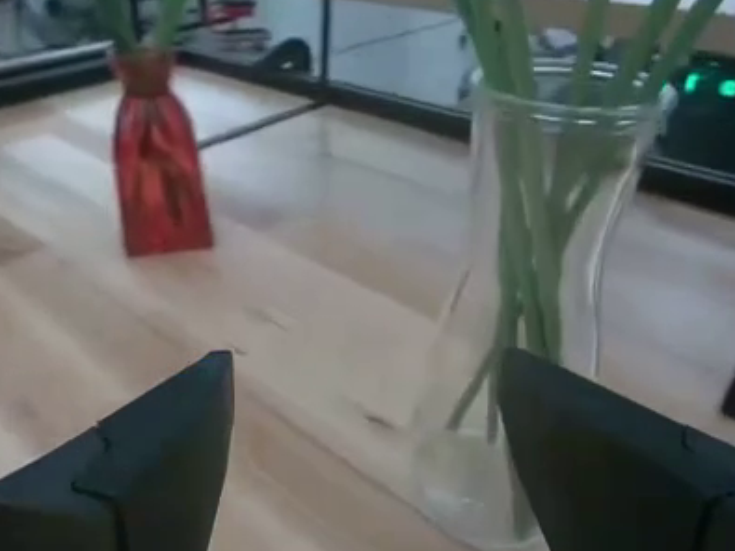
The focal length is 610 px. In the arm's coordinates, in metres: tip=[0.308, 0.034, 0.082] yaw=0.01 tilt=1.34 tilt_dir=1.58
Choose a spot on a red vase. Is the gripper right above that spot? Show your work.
Red vase: at (157, 162)
Going straight down, the gripper lands: below the picture
Offset right in the picture ≈ -0.092 m
Offset up in the picture ≈ 0.221 m
Picture right, in the arm's axes = (cos(yaw), sin(yaw)) = (cos(0.01), sin(0.01)) = (1.000, 0.010)
Picture up, in the arm's axes = (-sin(yaw), cos(yaw)) = (-0.010, 1.000)
Move = offset right × picture right + offset up × picture up = -0.092 × (1.000, 0.010) + 0.221 × (-0.010, 1.000) = (-0.094, 0.220) m
New position = tip + move = (0.308, 0.034) + (-0.094, 0.220) = (0.214, 0.254) m
Length of the move = √((-0.094)² + 0.220²) = 0.239 m
Lined up (within 0.02 m)? 0.239 ≥ 0.02, so no
